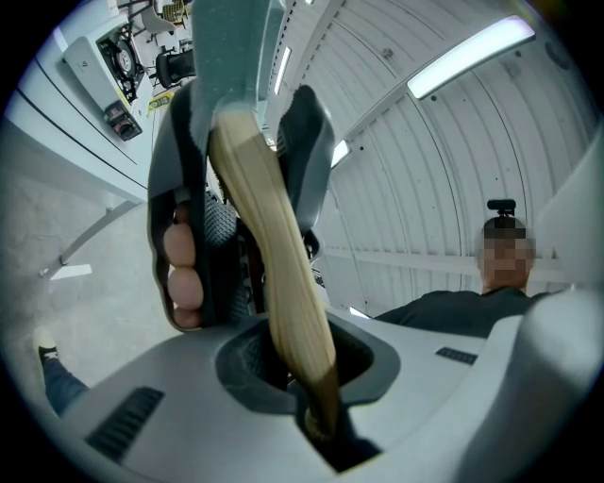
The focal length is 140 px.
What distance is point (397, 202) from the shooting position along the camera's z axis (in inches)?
64.86

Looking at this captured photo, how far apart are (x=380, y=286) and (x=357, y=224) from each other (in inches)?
49.09

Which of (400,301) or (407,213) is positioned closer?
(407,213)

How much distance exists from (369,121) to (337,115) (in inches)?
26.47

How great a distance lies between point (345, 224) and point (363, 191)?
0.80 meters

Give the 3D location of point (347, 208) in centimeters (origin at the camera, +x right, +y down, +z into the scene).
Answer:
(83.0, -57.3, 251.2)

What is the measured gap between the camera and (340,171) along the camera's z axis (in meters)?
2.30

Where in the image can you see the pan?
(231, 48)

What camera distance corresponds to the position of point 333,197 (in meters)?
2.72

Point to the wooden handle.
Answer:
(278, 284)

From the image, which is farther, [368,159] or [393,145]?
[368,159]

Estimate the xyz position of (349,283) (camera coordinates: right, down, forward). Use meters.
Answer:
(1.136, 1.047, 3.258)

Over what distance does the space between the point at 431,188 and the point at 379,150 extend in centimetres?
81.2

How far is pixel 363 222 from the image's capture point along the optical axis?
2.29 metres

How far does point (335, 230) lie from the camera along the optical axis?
3.06 metres

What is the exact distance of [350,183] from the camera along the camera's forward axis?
221.9 centimetres

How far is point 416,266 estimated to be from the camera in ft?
5.21

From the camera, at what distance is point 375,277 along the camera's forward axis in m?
2.46

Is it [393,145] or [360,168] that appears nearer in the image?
[393,145]
